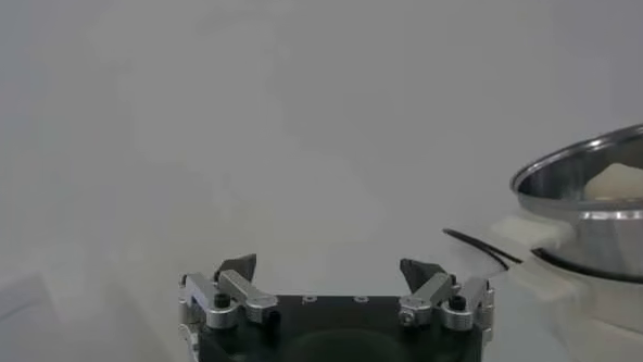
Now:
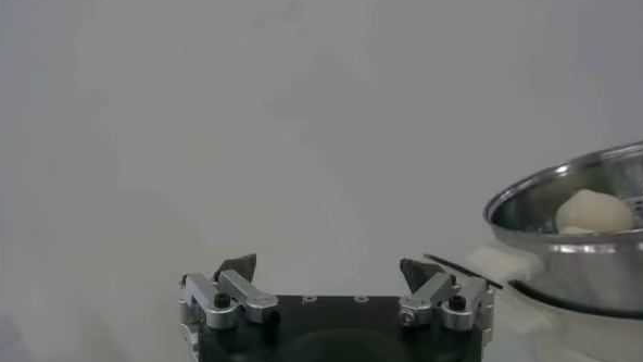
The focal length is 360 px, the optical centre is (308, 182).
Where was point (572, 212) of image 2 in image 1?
[604, 184]
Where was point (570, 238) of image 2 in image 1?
[603, 205]
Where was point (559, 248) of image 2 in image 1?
[591, 215]
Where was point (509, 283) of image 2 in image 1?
[534, 252]
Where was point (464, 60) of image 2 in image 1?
[494, 31]
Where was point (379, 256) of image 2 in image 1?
[399, 229]
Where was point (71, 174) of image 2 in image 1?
[99, 140]
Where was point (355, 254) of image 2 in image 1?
[375, 227]
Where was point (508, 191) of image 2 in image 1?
[536, 164]
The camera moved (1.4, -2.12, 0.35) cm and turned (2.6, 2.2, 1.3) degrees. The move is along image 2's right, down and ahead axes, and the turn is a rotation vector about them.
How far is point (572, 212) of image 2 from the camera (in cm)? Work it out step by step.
Match in image 1: (604, 184)
Lens distortion: small
With the camera's turn undone = (604, 184) rotated by (-2.6, -2.2, -1.3) degrees = (582, 194)
Shift in y = 194 − 212 = -18 px
Pixels from centre = 194 − 182 = 12 px
Depth = (focal length × move down − pixels from centre × move ahead) ÷ shift = (360 × (-2.12) − 12 × 0.35) ÷ (-18) = (-763.2 − 4.2) ÷ (-18) = -767.4 ÷ (-18) = 42.6 cm
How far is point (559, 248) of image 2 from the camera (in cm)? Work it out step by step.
Match in image 1: (591, 215)
Lens distortion: small
With the camera's turn undone = (591, 215) rotated by (-2.6, -2.2, -1.3) degrees = (571, 224)
Shift in y = 224 − 248 = -24 px
Pixels from centre = 224 − 182 = 42 px
Depth = (focal length × move down − pixels from centre × move ahead) ÷ shift = (360 × (-2.12) − 42 × 0.35) ÷ (-24) = (-763.2 − 14.7) ÷ (-24) = -777.9 ÷ (-24) = 32.4 cm
